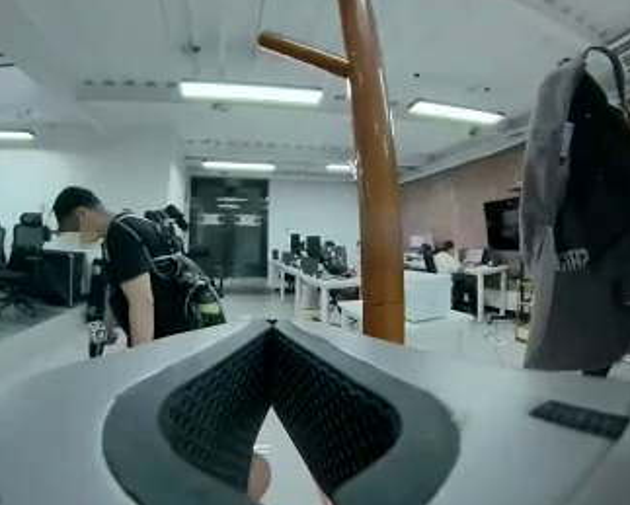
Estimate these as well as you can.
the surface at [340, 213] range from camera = 4.98 metres
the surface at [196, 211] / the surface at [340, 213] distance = 2.40 metres
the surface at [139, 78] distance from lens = 2.26 metres
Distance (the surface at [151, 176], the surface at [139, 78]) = 1.48 metres
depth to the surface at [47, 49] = 1.46 metres
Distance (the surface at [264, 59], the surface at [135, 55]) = 1.18 metres
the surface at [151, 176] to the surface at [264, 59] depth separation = 1.30 metres
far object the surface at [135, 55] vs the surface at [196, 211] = The surface at [196, 211]
